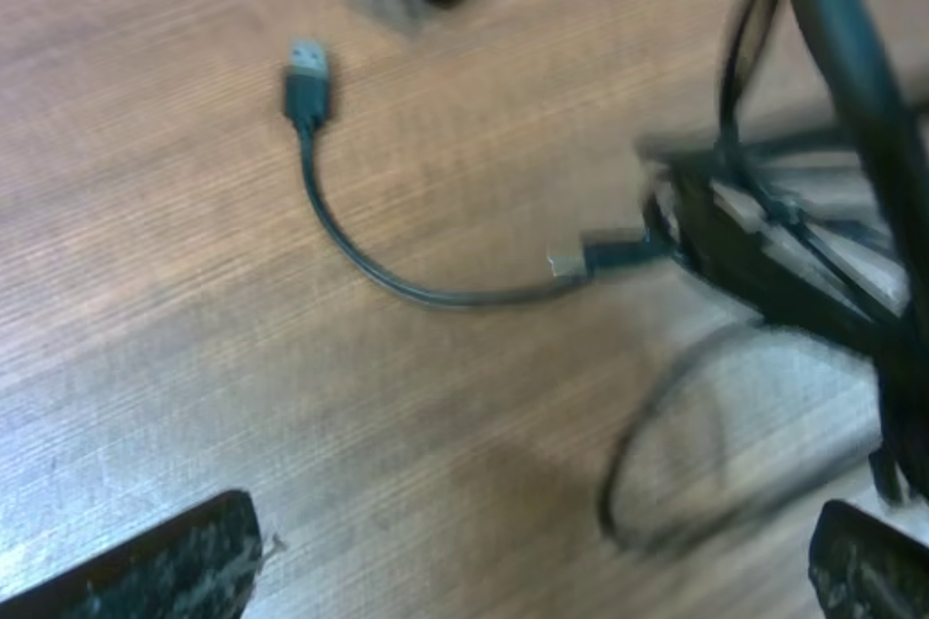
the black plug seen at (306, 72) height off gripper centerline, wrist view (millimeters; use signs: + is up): +62
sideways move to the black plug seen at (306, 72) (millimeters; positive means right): -84
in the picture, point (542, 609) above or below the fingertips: below
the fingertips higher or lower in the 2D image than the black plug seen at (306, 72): lower
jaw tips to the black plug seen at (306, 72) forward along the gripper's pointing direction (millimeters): 153
